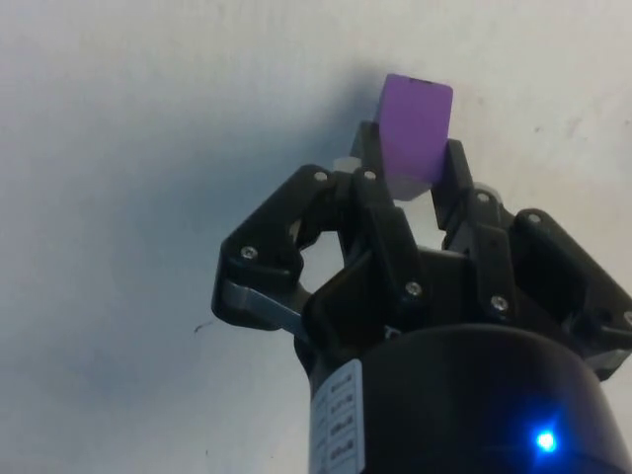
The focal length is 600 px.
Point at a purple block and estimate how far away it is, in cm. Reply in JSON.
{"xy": [413, 118], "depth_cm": 22.9}
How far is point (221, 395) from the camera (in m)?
0.405
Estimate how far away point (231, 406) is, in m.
0.412
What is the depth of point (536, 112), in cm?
29.0
